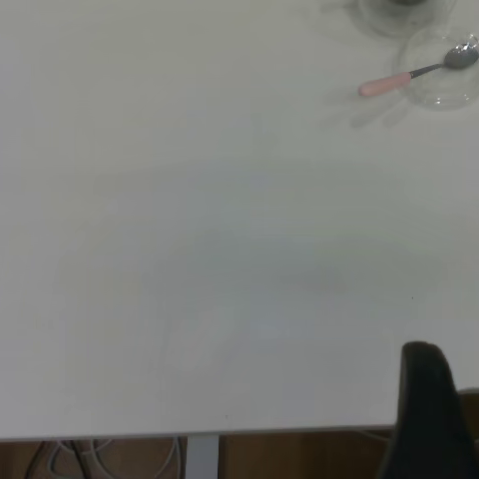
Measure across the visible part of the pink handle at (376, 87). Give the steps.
Actual span ≈ 5.1 cm
Edge pixels: (358, 92), (410, 78)
Apparent span = sqrt((410 - 358)^2 + (92 - 78)^2) = 54 px
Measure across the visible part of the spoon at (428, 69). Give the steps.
Actual span ≈ 12.0 cm
Edge pixels: (365, 95), (476, 50)
Apparent span = sqrt((476 - 365)^2 + (95 - 50)^2) = 120 px
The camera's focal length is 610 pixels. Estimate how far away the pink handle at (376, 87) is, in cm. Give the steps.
Depth = focal length * actual span / apparent span = 610 * 5.1 / 54 = 57.6 cm
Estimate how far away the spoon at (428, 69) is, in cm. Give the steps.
Depth = focal length * actual span / apparent span = 610 * 12.0 / 120 = 61.0 cm
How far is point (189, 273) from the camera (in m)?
0.496
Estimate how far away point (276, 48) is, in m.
0.596
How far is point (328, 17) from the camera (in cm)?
61.5
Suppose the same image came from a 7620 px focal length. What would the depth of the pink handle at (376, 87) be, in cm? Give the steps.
Depth = focal length * actual span / apparent span = 7620 * 5.1 / 54 = 719.7 cm
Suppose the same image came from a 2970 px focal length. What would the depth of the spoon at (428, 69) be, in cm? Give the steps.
Depth = focal length * actual span / apparent span = 2970 * 12.0 / 120 = 297.0 cm
